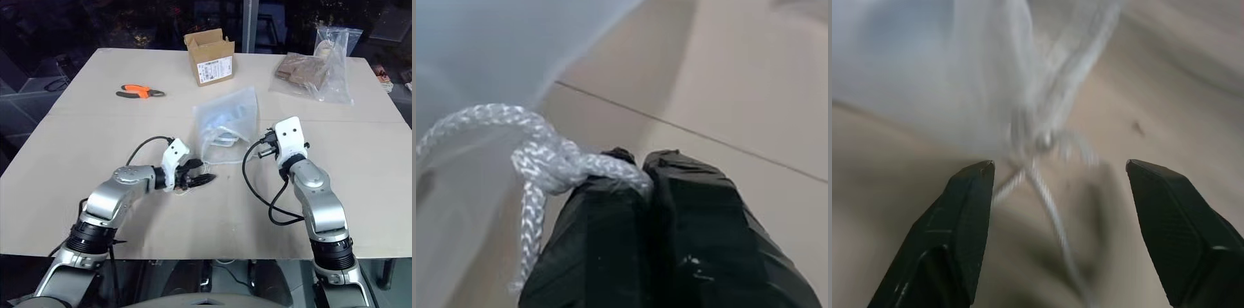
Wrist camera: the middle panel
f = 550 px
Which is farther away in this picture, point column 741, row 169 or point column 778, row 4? Point column 778, row 4
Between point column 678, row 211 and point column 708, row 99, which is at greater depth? Point column 708, row 99
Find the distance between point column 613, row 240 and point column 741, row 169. 0.161 metres
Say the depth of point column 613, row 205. 0.075 metres
